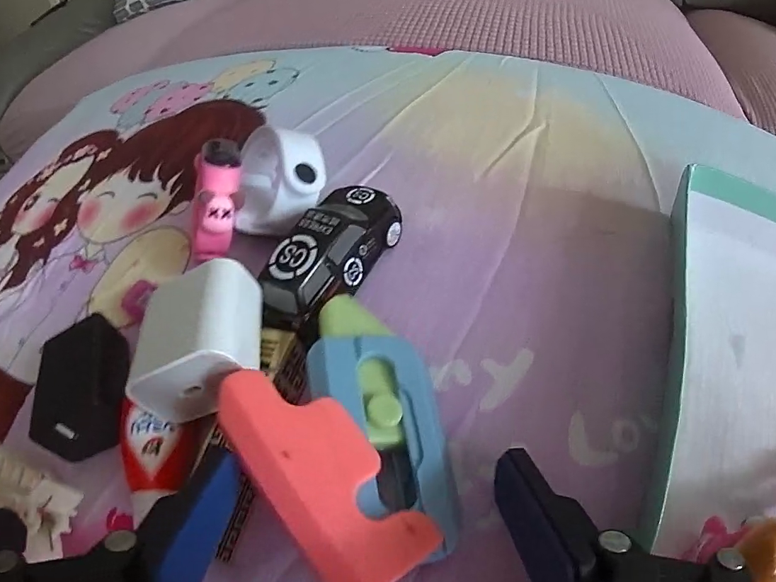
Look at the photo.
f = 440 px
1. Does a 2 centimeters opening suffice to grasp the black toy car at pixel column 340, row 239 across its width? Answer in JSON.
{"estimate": false}
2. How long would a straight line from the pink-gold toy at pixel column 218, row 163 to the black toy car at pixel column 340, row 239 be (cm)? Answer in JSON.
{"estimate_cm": 6.5}
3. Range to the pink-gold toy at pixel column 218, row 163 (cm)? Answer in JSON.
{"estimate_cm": 16.4}
